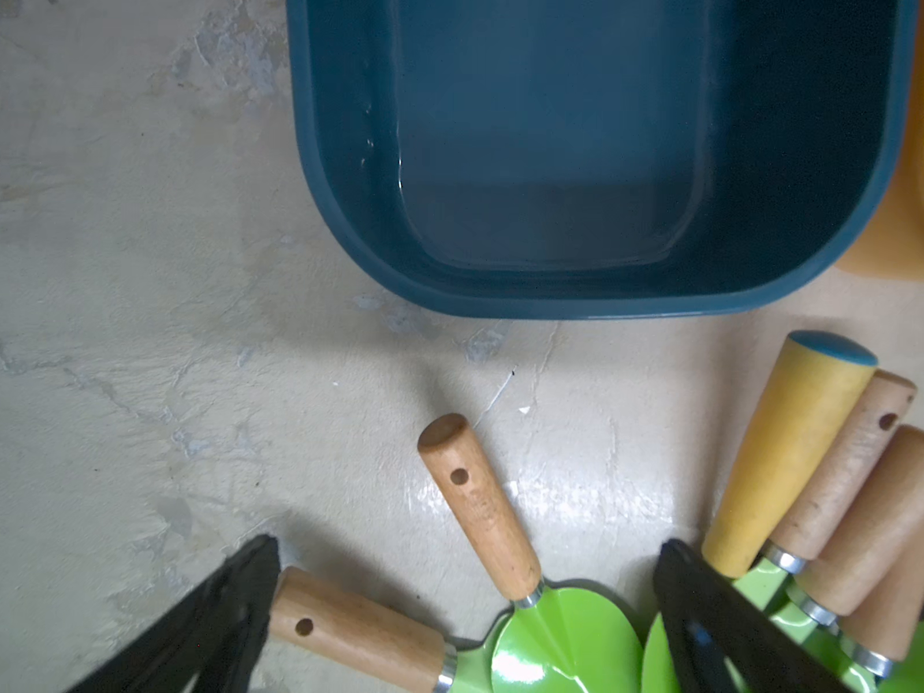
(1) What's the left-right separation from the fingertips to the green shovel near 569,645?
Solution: 0.044 m right, more or less.
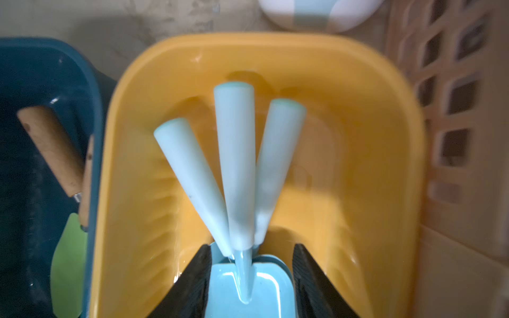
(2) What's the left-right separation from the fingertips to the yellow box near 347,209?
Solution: 0.069 m right, more or less.
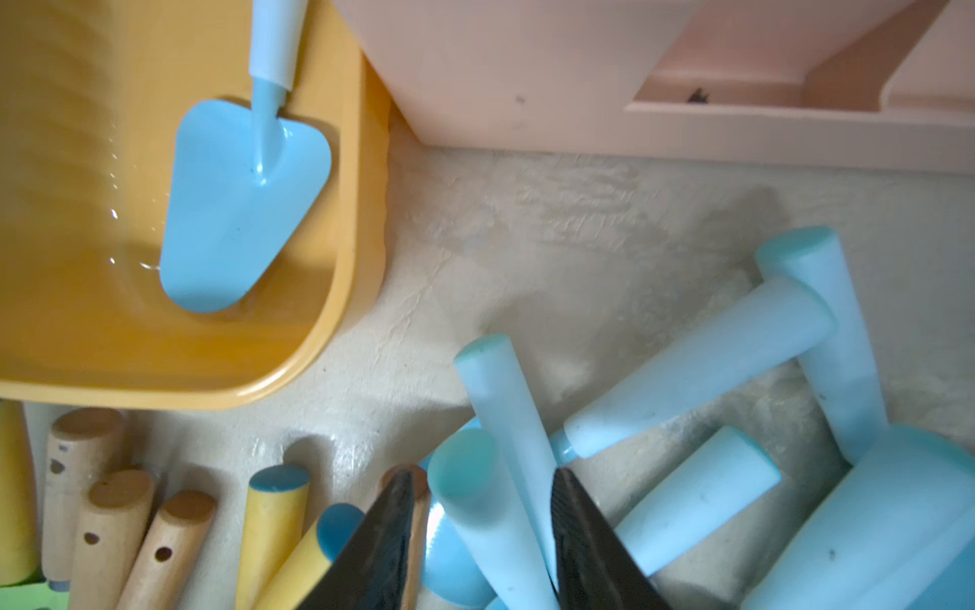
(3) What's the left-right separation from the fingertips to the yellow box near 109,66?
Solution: 0.183 m left, more or less.
